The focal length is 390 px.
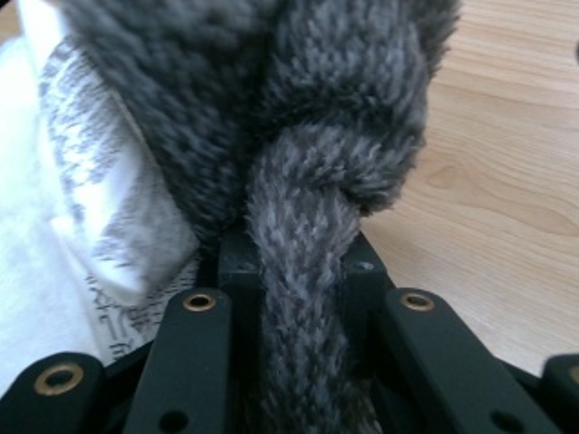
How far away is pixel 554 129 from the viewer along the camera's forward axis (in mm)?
198

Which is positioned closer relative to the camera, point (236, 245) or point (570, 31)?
point (236, 245)

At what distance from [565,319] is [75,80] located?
0.599 feet

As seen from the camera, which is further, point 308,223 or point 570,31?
point 570,31

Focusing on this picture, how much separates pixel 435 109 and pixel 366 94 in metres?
0.16

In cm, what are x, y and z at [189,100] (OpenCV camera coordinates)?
(-2.0, -2.3, 7.6)

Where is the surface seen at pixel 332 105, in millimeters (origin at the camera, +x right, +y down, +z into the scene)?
(8, -22, 79)

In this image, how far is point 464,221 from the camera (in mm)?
185

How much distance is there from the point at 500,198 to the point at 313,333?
5.85 inches

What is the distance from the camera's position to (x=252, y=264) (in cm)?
7.7

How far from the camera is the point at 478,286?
0.17m

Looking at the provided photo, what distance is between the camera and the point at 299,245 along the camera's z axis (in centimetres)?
7.7

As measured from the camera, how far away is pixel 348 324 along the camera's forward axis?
0.253ft

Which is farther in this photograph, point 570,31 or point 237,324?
point 570,31

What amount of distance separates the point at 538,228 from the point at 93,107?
0.18 m

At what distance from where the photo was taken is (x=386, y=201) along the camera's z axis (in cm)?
9.0

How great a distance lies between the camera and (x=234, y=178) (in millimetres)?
88
